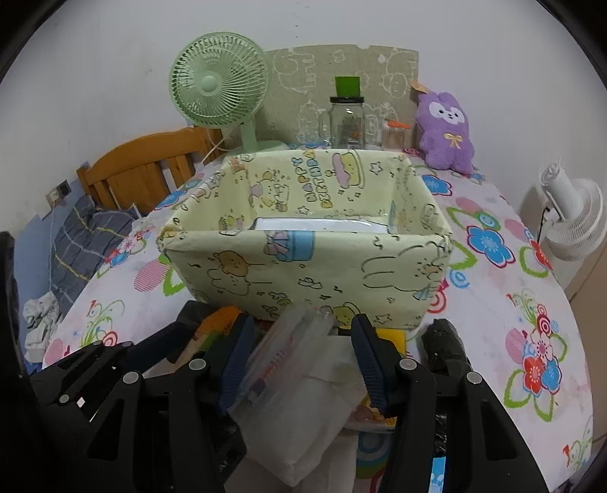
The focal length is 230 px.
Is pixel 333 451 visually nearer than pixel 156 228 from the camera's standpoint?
Yes

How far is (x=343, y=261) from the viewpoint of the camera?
12.9 centimetres

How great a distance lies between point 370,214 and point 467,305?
150 millimetres

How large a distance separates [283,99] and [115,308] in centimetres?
60.6

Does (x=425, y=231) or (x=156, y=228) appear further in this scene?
(x=156, y=228)

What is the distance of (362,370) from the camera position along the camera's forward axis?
0.09m

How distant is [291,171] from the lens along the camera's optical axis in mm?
247

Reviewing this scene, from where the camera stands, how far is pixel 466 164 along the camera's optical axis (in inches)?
15.30

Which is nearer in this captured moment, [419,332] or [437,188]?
[419,332]

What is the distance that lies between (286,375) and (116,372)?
0.331ft

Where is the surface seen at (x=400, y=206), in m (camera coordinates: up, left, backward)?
(0.052, -0.096, -0.209)

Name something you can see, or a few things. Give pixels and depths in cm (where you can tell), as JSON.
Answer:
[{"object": "clear plastic pack", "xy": [285, 348]}, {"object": "white fan", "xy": [572, 216]}, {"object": "yellow cartoon pack", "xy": [379, 413]}, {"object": "white tissue pack", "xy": [303, 421], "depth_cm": 8.9}]

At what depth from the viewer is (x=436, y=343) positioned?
13.5 centimetres

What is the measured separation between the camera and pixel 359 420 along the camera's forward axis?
10.9 cm

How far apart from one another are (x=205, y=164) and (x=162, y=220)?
1.216 ft

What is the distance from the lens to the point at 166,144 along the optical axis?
2.039ft

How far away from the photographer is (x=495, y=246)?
0.24 m

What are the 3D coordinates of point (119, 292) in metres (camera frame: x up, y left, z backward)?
(-0.044, 0.248, -0.244)
